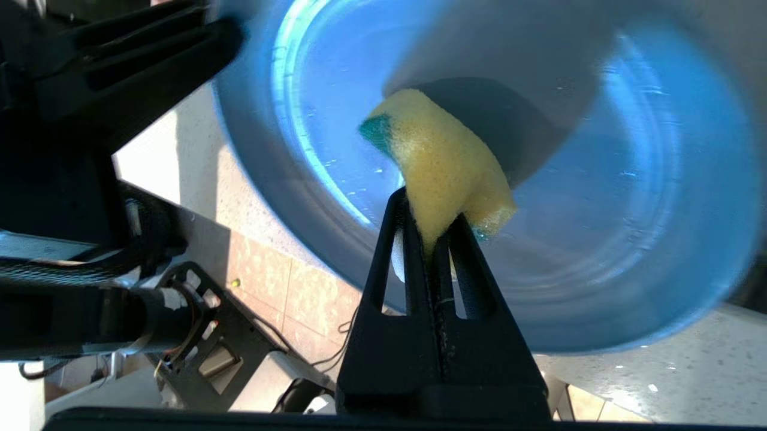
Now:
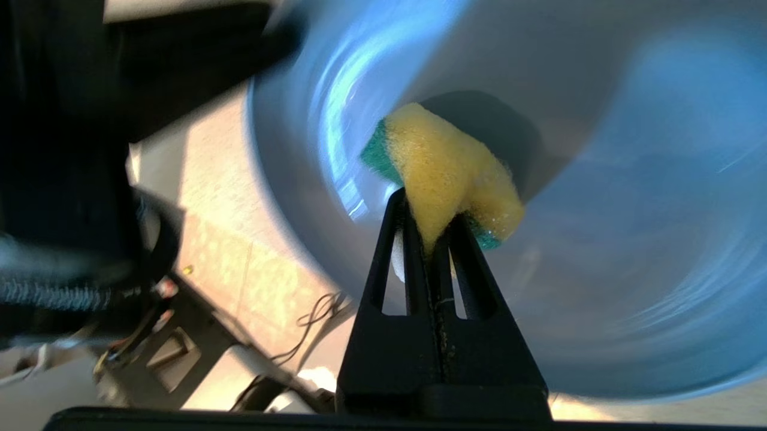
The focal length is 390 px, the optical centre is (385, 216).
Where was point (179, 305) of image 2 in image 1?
[223, 315]
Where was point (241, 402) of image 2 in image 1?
[281, 404]
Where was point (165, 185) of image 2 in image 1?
[205, 205]
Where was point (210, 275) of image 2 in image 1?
[256, 286]
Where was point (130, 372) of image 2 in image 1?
[183, 378]
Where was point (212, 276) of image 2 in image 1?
[258, 288]
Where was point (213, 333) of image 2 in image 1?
[254, 340]
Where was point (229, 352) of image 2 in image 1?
[268, 357]
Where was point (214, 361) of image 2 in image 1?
[256, 366]
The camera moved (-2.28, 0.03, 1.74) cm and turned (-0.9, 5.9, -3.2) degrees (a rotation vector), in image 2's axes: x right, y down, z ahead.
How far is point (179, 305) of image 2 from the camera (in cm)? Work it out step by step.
Match in image 1: (223, 315)
Lens distortion: small
Corrected for the turn = (223, 315) rotated by (0.9, -5.9, 3.2) degrees = (169, 303)
Disparity in x = 169 - 179 = -10 px
Pixels from centre = 169 - 385 = -216 px
Depth = (focal length × move right - pixels from centre × move ahead) / disparity = (390 × (-2.28) - (-216) × 1.74) / (-10) = (-889.2 - (-375.84)) / (-10) = -513.36 / (-10) = 51.3 cm
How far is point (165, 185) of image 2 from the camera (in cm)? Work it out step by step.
Match in image 1: (205, 205)
Lens distortion: small
Corrected for the turn = (205, 205) rotated by (0.9, -5.9, 3.2) degrees = (155, 186)
Disparity in x = 155 - 165 = -10 px
Pixels from centre = 155 - 385 = -230 px
Depth = (focal length × move right - pixels from centre × move ahead) / disparity = (390 × (-2.28) - (-230) × 1.74) / (-10) = (-889.2 - (-400.2)) / (-10) = -489 / (-10) = 48.9 cm
